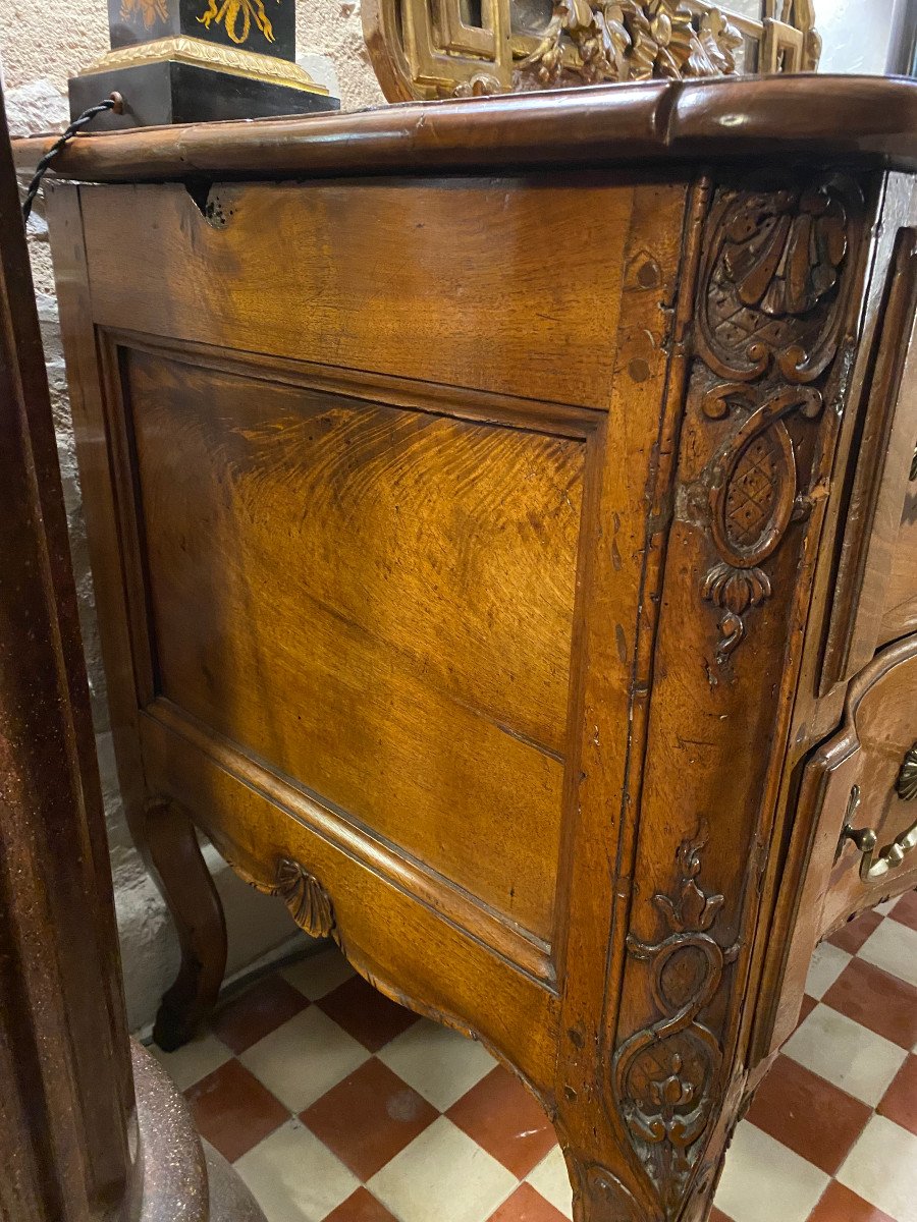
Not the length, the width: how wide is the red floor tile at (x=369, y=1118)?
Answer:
roughly 100 millimeters
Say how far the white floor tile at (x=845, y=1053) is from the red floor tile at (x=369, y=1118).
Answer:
roughly 449 millimeters
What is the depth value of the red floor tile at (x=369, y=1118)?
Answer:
roughly 1117 millimeters
